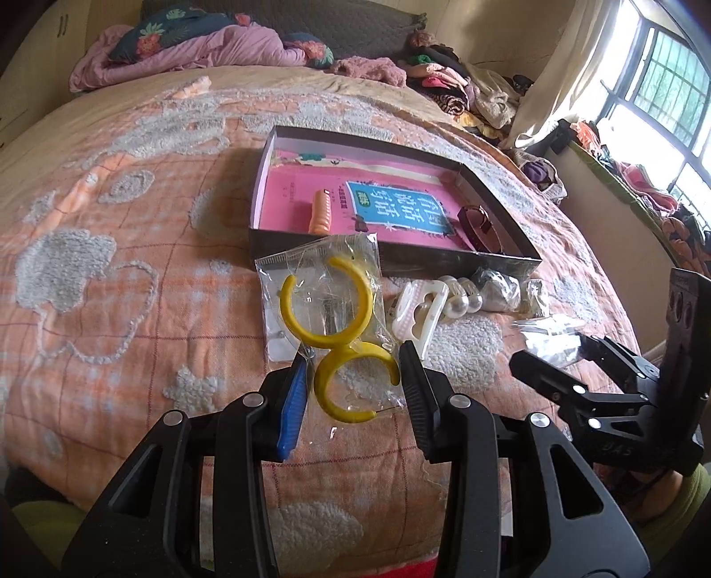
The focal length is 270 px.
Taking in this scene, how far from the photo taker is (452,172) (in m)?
0.404

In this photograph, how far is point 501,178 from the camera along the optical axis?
1.756ft

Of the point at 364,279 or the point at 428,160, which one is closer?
the point at 364,279

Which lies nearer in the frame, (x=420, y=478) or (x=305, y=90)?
(x=420, y=478)

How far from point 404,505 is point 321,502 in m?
0.052

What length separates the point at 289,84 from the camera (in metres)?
0.710

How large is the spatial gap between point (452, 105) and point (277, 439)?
1.794 metres

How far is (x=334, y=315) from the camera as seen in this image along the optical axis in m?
0.105

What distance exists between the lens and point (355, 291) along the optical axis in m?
0.107

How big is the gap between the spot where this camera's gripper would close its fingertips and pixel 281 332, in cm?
6.0

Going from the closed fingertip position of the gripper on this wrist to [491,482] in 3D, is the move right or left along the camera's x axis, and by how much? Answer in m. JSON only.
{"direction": "right", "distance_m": 0.031}

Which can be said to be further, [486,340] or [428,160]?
[428,160]

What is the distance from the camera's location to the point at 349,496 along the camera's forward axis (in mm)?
123

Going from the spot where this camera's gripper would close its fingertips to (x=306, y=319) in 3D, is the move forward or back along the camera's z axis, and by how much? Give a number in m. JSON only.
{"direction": "back", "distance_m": 0.026}

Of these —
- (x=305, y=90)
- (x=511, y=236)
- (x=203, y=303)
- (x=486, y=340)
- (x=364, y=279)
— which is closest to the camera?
(x=364, y=279)

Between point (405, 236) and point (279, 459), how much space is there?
0.791 ft

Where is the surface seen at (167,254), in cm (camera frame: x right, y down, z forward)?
(-14.8, -2.2, 17.9)

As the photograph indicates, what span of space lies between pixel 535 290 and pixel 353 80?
4.122ft

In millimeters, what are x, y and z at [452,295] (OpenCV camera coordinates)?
(78, 10, 211)

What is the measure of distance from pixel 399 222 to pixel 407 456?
8.71 inches

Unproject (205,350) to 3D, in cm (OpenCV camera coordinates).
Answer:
(-9.4, 4.2, 15.1)

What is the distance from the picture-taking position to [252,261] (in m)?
0.193

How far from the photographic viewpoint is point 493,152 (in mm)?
665

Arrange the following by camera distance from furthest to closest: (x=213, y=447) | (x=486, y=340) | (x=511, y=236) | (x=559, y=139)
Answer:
(x=559, y=139) > (x=511, y=236) > (x=486, y=340) > (x=213, y=447)

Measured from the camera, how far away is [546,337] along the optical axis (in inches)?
6.45

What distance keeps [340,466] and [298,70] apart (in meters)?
1.430

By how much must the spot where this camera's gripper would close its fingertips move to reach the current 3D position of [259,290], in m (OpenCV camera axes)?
(-0.068, -0.030, 0.057)
